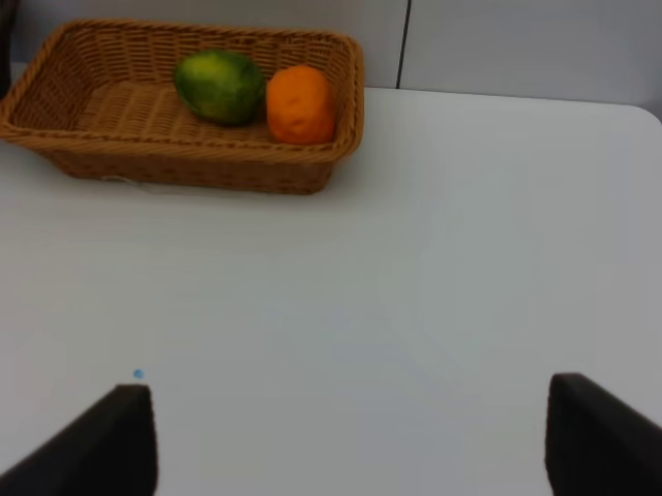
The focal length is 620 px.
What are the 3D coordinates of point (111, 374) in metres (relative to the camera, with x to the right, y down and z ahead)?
(-0.148, 0.082, 0.426)

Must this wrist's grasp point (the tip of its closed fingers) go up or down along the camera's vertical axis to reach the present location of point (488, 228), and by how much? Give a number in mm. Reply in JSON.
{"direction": "up", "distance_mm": 52}

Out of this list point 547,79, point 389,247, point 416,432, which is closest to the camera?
point 416,432

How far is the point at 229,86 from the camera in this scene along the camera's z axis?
55.1 cm

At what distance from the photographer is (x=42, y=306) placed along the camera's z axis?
46.3 cm

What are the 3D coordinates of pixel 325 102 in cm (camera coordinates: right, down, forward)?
(-0.4, -12.9, 53.3)

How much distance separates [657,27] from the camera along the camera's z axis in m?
0.588

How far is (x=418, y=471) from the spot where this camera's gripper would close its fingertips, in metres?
0.291

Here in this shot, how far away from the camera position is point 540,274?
0.499 metres

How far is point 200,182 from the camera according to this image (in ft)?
1.782

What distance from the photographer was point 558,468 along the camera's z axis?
114 millimetres

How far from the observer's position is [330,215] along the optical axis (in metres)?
0.537

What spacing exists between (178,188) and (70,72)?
0.522ft

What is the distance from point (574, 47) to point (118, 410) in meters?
0.618

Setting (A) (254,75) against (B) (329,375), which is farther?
(A) (254,75)

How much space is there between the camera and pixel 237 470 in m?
0.384

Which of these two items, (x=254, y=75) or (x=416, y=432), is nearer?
(x=416, y=432)

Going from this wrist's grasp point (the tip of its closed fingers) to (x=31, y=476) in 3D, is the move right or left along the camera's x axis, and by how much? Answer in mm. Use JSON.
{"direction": "left", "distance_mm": 45}

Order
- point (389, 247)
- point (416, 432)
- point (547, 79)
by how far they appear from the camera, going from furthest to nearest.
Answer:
point (547, 79) > point (389, 247) > point (416, 432)

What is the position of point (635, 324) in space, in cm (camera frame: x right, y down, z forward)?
(22.7, 5.3, 46.8)

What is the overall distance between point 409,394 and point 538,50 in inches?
15.06

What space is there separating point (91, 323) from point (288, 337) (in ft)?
0.467

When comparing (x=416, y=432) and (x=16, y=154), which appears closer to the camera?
(x=416, y=432)

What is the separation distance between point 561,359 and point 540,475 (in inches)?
3.60

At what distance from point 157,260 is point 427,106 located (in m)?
0.324

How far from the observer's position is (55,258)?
0.494 m

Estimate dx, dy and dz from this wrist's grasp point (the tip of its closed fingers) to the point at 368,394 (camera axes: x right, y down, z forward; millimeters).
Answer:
(22, 65, 302)
